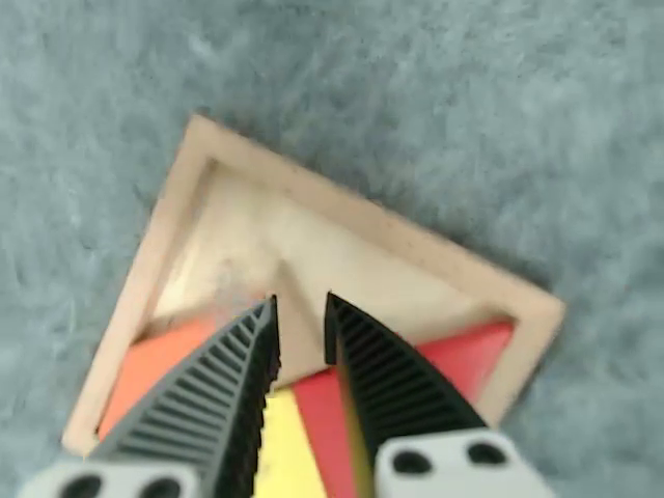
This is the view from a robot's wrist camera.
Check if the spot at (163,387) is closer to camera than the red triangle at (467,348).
Yes.
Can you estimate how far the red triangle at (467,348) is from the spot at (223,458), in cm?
A string stretched from the spot at (223,458) to the red triangle at (467,348) would measure 8.7 cm.
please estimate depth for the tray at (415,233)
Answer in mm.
The tray at (415,233) is at a depth of 140 mm.
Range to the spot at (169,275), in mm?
The distance between the lens and the spot at (169,275) is 160 mm.
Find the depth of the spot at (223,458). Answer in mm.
The camera sees the spot at (223,458) at a depth of 78 mm.
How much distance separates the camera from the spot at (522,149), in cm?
The distance from the camera to the spot at (522,149) is 13.9 cm.
